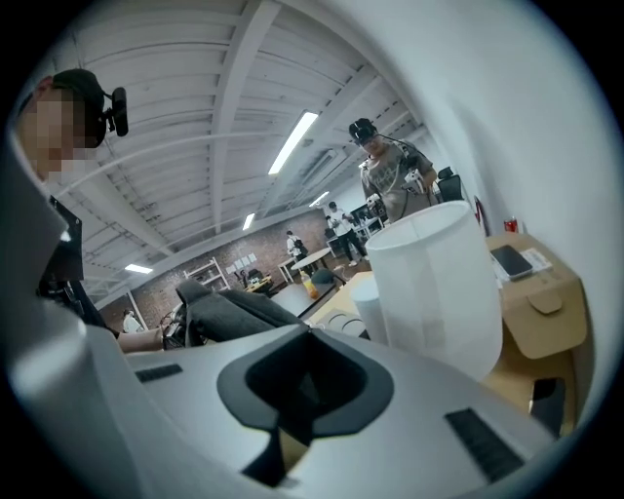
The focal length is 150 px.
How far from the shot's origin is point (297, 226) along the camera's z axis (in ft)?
18.977

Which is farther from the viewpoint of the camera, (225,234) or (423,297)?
(225,234)

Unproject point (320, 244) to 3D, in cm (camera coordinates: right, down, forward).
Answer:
(40.5, -13.7, 598.8)

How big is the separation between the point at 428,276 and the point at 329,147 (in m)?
4.320

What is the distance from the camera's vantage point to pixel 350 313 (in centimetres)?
58.6

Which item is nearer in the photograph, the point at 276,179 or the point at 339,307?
the point at 339,307

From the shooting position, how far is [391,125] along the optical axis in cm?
288.6

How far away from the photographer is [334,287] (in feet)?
3.795

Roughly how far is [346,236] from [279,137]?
2.622 metres

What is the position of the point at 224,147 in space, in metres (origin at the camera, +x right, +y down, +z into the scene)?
(-1.213, -1.418, 1.674)

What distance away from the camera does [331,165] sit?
155.19 inches

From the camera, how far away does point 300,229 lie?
19.093 ft

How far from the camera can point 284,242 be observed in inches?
213.77

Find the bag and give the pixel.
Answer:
(230, 313)

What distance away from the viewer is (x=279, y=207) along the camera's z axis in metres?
5.303

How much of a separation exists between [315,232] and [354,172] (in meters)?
2.785

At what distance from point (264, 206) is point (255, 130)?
9.565ft

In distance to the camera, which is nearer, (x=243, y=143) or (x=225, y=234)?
(x=243, y=143)
